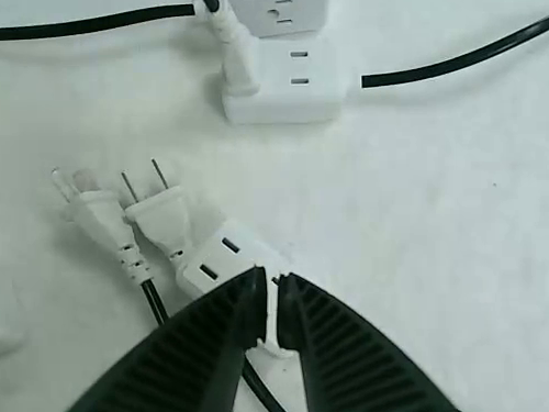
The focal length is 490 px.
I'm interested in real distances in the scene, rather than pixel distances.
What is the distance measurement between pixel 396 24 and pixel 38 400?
0.213 m

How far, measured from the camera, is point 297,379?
0.592 ft

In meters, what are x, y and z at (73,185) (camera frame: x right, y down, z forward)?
(-0.081, -0.008, 0.206)

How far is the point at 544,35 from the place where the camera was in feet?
0.725

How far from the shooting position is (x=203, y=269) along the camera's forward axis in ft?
0.554

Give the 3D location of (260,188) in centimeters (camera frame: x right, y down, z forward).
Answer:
(-0.6, -0.7, 20.5)

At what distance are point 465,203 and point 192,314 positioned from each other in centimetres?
13.2

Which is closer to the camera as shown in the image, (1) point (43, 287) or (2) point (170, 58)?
(1) point (43, 287)

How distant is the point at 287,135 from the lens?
212 mm

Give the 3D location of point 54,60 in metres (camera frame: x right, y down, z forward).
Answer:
(-0.097, -0.064, 0.229)

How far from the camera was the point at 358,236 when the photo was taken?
0.196 m

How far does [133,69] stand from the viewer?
0.226 metres

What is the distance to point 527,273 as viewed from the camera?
0.188 metres

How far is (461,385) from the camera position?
0.177 meters

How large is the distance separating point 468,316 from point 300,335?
0.323 ft

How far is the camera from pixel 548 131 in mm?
206

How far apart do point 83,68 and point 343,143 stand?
0.391ft

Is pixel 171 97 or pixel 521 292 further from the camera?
pixel 171 97

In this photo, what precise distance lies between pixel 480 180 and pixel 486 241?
0.084ft

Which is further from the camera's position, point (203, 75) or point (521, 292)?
point (203, 75)

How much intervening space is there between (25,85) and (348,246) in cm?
15.7
